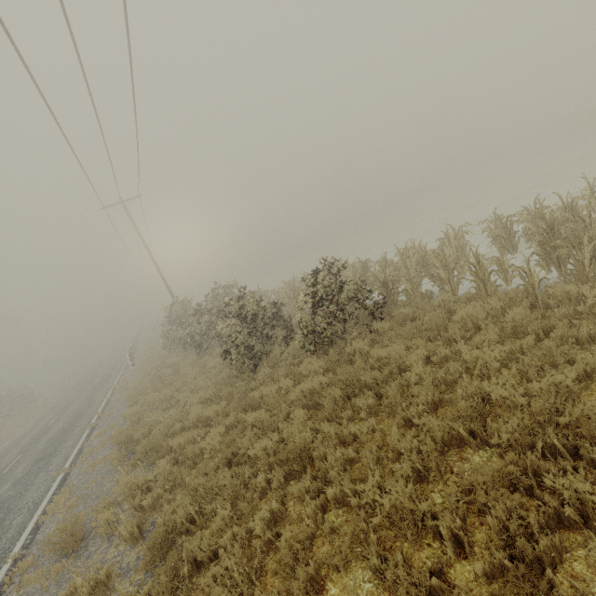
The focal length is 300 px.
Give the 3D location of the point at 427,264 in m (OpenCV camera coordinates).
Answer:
(5.00, -1.31, 11.47)

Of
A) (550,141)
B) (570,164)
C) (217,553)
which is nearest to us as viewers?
(217,553)

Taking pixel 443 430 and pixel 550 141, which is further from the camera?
pixel 550 141

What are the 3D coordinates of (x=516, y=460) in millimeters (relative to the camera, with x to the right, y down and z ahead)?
(2658, 1978, 3627)

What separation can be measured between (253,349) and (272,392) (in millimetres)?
3857

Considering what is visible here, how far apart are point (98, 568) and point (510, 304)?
979cm

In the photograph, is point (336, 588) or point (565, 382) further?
point (565, 382)

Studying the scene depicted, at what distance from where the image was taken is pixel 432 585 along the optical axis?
2.97 meters

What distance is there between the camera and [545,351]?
4.85 m

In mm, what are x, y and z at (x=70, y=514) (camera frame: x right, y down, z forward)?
(-5901, 5611, 7723)

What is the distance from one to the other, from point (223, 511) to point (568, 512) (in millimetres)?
4635

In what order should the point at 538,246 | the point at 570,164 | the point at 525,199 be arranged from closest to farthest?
1. the point at 538,246
2. the point at 525,199
3. the point at 570,164

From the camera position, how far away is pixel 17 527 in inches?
315

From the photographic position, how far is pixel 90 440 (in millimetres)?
12227

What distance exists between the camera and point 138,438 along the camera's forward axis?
9453mm

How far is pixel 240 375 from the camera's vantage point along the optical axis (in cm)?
1107

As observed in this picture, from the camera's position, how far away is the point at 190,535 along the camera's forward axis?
17.5 ft

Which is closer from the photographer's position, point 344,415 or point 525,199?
point 344,415

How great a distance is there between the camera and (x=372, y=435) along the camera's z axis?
5.58 m

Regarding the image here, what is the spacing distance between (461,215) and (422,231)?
2.94 m
